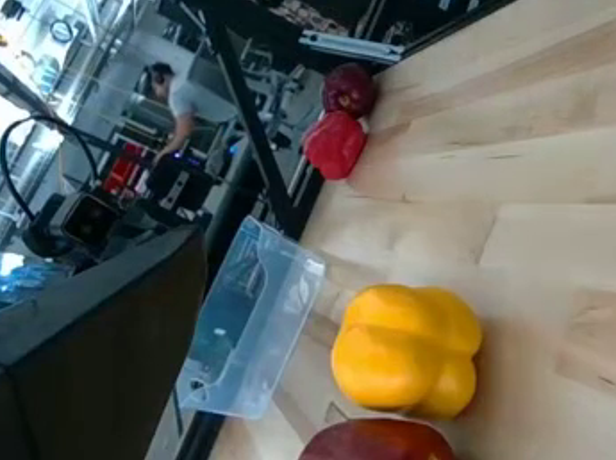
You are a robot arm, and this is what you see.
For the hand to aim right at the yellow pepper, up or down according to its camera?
Down.
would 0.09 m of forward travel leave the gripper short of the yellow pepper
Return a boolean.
True
